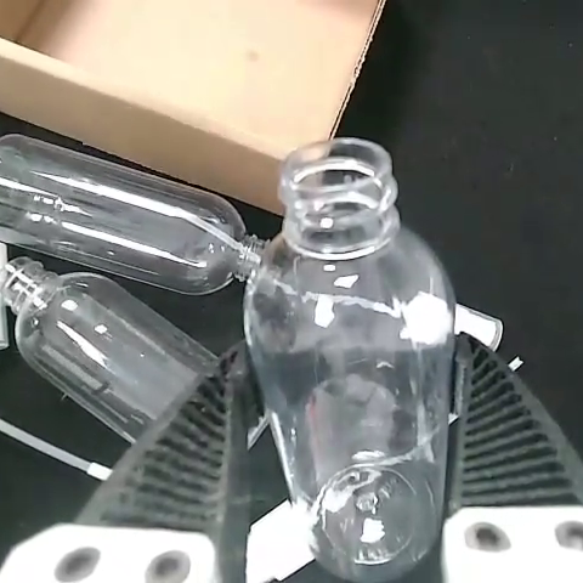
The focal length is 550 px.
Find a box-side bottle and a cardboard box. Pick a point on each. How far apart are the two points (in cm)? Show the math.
Box-side bottle: at (109, 214), depth ≈ 21.6 cm
Cardboard box: at (194, 73), depth ≈ 27.7 cm
Offset across the image ≈ 8.0 cm
Depth offset = 27.7 - 21.6 = 6.1 cm
Total distance = sqrt(offset across the image^2 + depth offset^2) = sqrt(8.0^2 + 6.1^2) = 10.1 cm
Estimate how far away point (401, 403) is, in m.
0.118
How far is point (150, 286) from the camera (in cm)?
23.6
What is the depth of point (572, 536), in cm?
7.8
